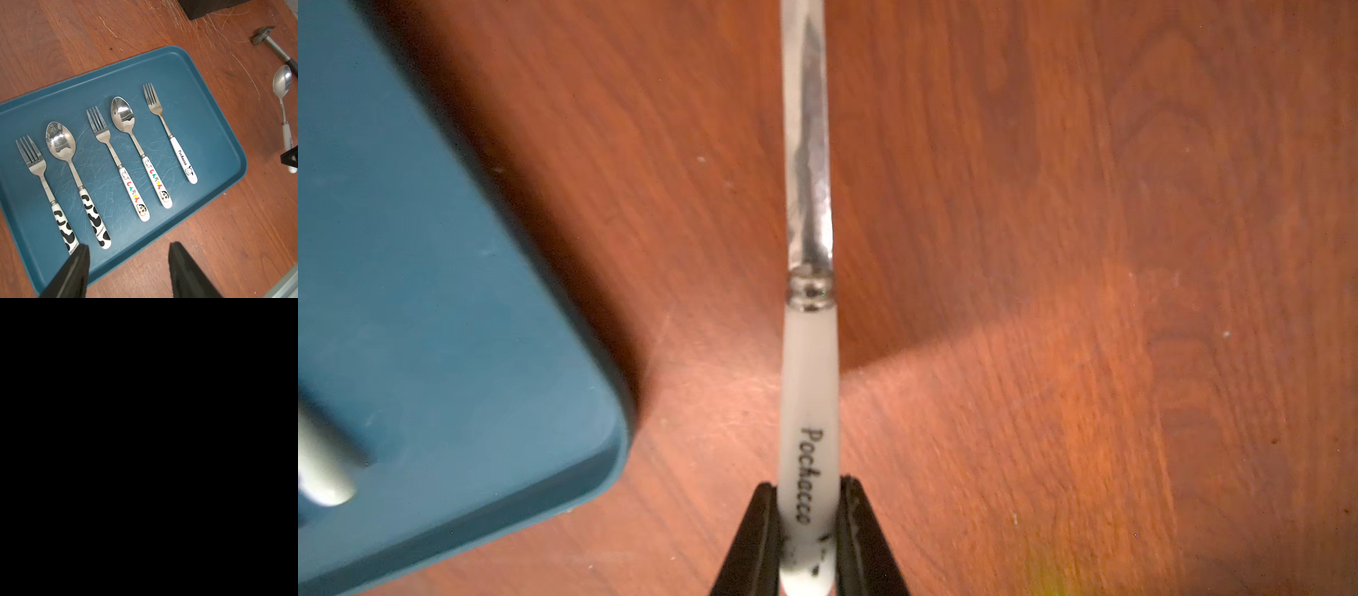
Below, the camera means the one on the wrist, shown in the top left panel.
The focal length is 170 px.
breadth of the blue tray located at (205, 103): 14.9in.
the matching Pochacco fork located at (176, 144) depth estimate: 11.0in.
